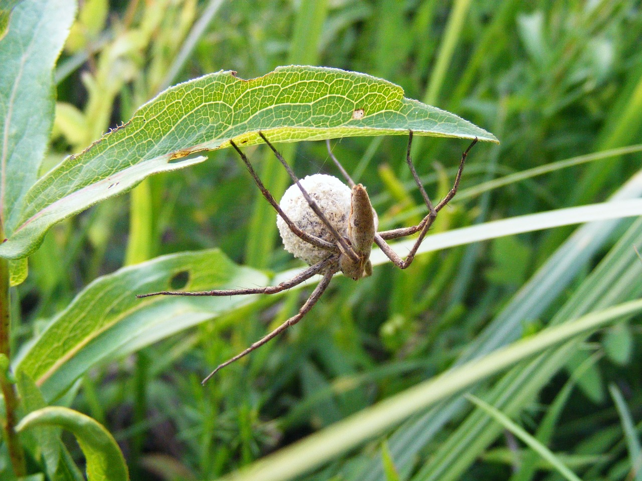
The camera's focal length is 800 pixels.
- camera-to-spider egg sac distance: 0.076 meters
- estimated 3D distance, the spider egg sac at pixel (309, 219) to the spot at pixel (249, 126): 0.019 meters
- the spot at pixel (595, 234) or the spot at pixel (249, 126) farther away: the spot at pixel (595, 234)
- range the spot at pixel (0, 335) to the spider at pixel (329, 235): 0.031 meters
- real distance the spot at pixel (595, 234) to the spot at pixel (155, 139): 0.061 meters
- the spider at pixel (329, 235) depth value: 0.077 meters
